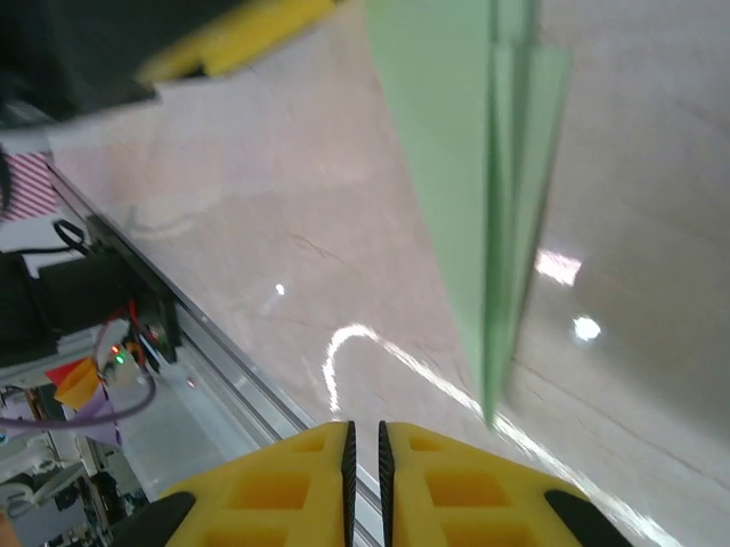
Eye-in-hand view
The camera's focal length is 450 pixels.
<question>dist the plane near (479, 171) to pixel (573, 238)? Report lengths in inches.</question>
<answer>1.1in.</answer>
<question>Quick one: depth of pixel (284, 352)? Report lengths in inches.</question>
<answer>8.8in.</answer>
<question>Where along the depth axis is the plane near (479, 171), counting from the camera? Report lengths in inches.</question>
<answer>4.4in.</answer>
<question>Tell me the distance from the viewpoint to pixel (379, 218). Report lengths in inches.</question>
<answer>5.7in.</answer>
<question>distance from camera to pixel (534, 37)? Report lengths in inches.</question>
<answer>3.7in.</answer>
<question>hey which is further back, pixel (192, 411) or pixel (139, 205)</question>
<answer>Pixel (192, 411).</answer>
